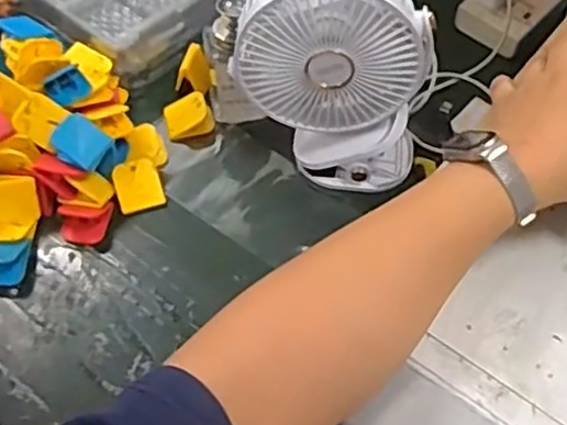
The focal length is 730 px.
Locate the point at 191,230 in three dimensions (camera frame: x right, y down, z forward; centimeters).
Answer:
(-7.8, 1.5, 63.9)

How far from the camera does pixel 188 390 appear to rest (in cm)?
34.8

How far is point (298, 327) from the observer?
14.52 inches

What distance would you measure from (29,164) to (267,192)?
232 mm

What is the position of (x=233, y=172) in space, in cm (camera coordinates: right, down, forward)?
(-4.8, -3.8, 72.3)

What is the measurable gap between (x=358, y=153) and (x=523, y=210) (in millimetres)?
264

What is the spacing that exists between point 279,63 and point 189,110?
0.488 feet

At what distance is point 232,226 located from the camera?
0.747m

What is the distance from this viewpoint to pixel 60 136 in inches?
24.61

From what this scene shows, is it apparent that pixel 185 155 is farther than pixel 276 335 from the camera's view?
Yes

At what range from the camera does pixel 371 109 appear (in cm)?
62.8

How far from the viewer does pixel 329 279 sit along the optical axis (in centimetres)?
37.9

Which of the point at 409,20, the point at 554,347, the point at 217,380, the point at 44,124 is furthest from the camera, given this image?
the point at 44,124

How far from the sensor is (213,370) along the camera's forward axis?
35.5 cm

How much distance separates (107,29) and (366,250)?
1.559ft

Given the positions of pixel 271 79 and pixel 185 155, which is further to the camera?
pixel 185 155

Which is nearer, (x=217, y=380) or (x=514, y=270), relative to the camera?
(x=217, y=380)

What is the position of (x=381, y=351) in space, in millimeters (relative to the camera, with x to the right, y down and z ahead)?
(53, 75, 388)

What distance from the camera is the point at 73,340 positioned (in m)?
0.582

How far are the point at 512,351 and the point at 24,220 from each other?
0.424m

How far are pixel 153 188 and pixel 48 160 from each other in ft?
0.286

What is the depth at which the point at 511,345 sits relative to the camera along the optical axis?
0.415m

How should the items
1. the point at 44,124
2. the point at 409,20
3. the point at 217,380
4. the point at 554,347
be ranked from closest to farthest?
the point at 217,380, the point at 554,347, the point at 409,20, the point at 44,124
